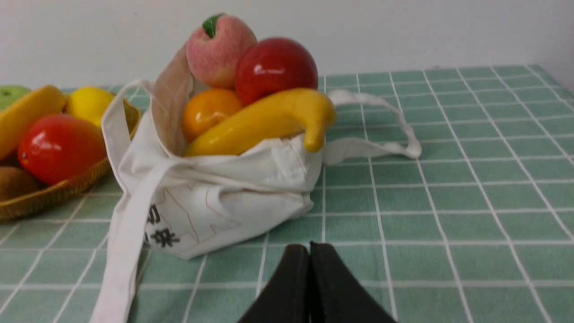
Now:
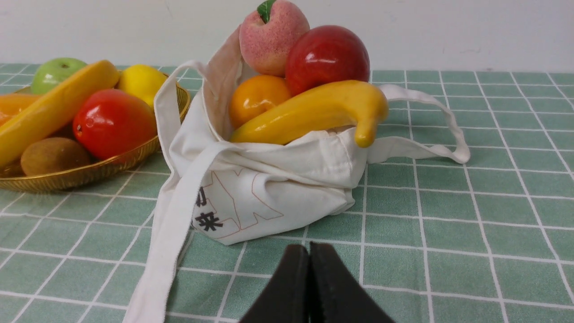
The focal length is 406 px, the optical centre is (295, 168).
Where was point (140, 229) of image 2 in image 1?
[95, 252]
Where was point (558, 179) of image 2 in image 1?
[506, 165]
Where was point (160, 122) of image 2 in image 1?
[109, 143]
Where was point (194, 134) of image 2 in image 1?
[143, 152]
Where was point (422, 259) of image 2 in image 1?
[381, 252]
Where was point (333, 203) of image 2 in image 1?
[291, 208]
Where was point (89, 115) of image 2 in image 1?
[34, 142]
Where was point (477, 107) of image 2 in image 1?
[427, 104]
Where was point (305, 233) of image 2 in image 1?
[266, 240]
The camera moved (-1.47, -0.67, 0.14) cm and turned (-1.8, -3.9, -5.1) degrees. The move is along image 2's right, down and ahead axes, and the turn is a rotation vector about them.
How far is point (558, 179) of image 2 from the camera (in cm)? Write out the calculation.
In image 1: (506, 165)
Lens distortion: small
Without the rotation = (506, 165) rotated by (1.8, 3.9, 5.1) degrees = (542, 173)
Shift in x = 542 - 558 = -16 px
Pixels from centre = 542 - 295 = 247 px
Depth = (focal length * move right - pixels from centre * move ahead) / shift = (406 * (-1.47) - 247 * 0.14) / (-16) = (-596.82 - 34.58) / (-16) = -631.4 / (-16) = 39.5 cm
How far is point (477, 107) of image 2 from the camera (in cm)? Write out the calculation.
In image 1: (427, 104)
Lens distortion: small
Without the rotation = (427, 104) rotated by (1.8, 3.9, 5.1) degrees = (465, 103)
Shift in x = 465 - 477 = -12 px
Pixels from centre = 465 - 295 = 170 px
Depth = (focal length * move right - pixels from centre * move ahead) / shift = (406 * (-1.47) - 170 * 0.14) / (-12) = (-596.82 - 23.8) / (-12) = -620.62 / (-12) = 51.7 cm
